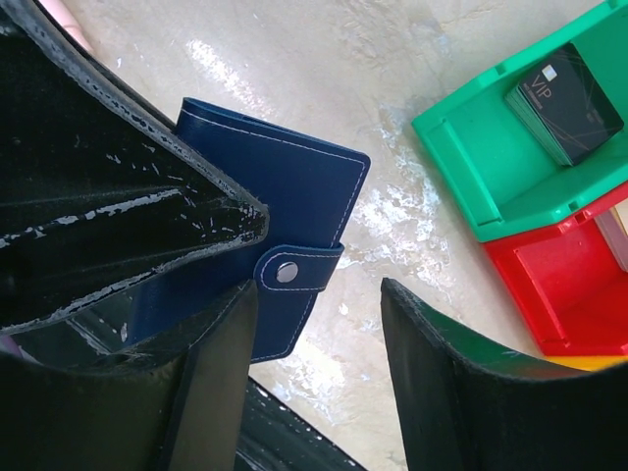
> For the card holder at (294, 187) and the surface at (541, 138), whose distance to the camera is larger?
the surface at (541, 138)
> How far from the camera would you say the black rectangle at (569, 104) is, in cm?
32 cm
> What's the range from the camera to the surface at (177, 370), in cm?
7 cm
